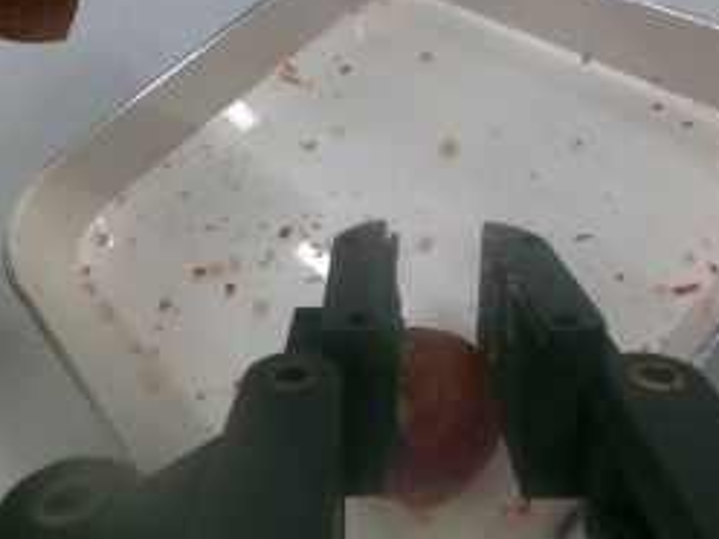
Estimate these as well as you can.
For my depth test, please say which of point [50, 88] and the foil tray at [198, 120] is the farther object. point [50, 88]
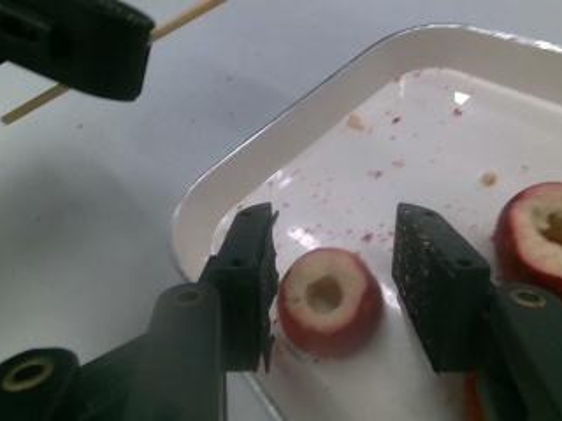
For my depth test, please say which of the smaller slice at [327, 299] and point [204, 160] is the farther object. point [204, 160]
